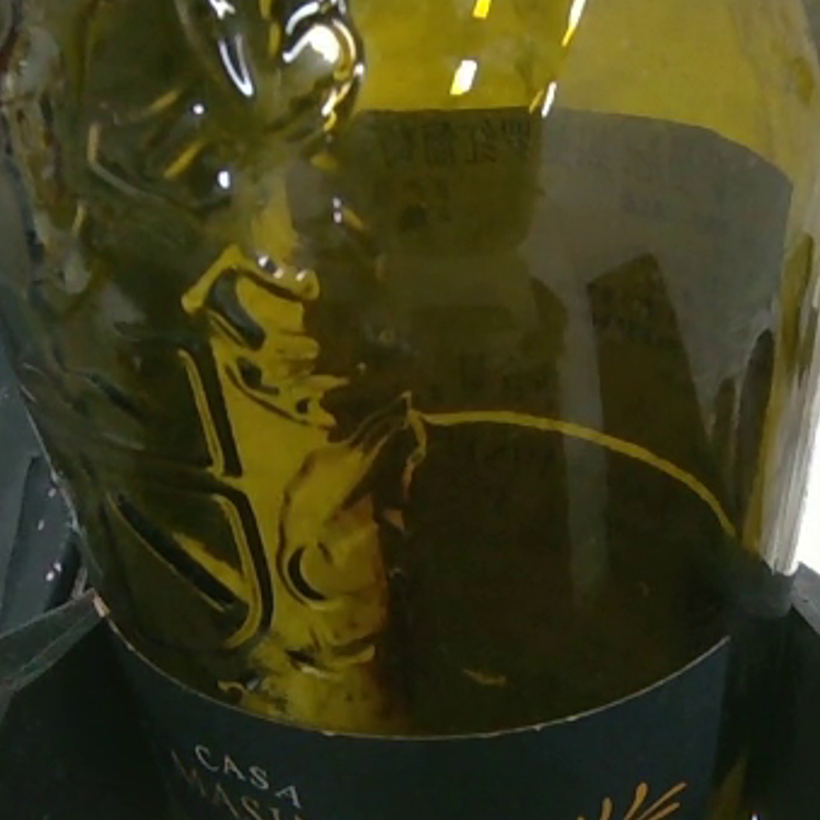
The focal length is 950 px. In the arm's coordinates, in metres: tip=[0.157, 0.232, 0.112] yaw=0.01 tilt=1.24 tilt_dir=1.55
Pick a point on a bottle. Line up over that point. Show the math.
Bottle: at (407, 175)
Spot straight below the gripper: (478, 554)
Error right in the image ≈ -0.008 m
Error up in the image ≈ 0.001 m
Image right, in the arm's axes = (cos(yaw), sin(yaw)) = (cos(0.01), sin(0.01)) = (1.000, 0.010)
Image up, in the arm's axes = (-sin(yaw), cos(yaw)) = (-0.010, 1.000)
Move = error right · image right + error up · image up = -0.008 · (1.000, 0.010) + 0.001 · (-0.010, 1.000) = (-0.008, 0.001) m
New position = tip + move = (0.157, 0.232) + (-0.008, 0.001) = (0.149, 0.233) m
Distance to move = √((-0.008)² + 0.001²) = 0.008 m
Lined up to begin with (within 0.02 m)? 0.008 < 0.02, so yes
